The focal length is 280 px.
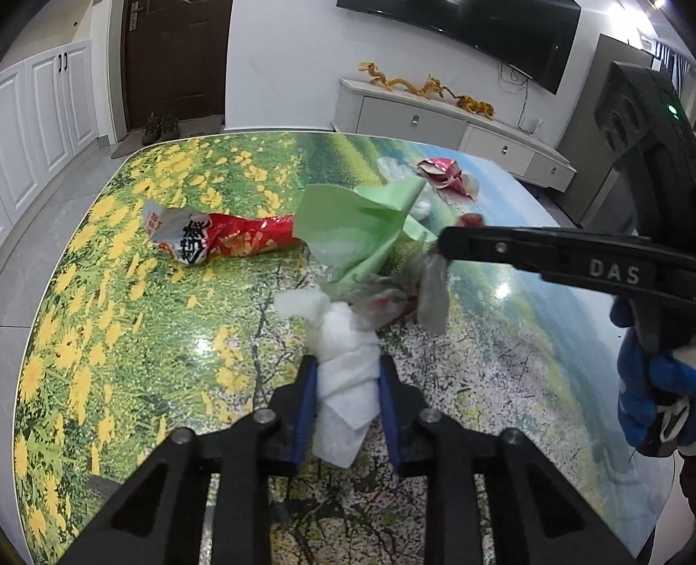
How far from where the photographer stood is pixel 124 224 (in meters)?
0.176

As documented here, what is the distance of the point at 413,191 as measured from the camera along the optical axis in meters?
0.139

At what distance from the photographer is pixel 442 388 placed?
0.136 meters

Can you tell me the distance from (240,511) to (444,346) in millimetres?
138

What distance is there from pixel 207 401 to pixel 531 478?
132mm

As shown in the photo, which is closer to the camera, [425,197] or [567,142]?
[425,197]

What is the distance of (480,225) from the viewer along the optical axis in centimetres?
13.8

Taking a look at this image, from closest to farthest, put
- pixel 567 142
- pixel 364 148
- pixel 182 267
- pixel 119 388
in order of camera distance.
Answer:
pixel 119 388 → pixel 182 267 → pixel 364 148 → pixel 567 142

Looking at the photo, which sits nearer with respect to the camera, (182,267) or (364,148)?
(182,267)

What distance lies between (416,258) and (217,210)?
0.157m

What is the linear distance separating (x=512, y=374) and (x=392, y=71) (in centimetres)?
157.6

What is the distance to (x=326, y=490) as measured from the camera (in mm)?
94

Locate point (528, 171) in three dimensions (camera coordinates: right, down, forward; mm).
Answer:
(1206, -753, 1471)

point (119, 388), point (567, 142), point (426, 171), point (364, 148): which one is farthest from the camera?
point (567, 142)

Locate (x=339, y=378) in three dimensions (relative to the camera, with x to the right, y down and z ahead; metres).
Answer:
(-0.004, 0.040, 0.111)

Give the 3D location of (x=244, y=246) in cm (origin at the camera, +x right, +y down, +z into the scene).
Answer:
(-6.4, -2.3, 16.4)

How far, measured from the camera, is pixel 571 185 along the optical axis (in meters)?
1.573

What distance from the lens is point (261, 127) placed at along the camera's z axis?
51.95 inches

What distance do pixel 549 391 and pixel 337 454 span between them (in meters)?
0.147

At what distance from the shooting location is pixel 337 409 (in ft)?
0.341

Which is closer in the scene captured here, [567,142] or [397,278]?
[397,278]

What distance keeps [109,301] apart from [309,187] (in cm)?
14.7

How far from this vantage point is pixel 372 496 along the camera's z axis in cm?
9.5
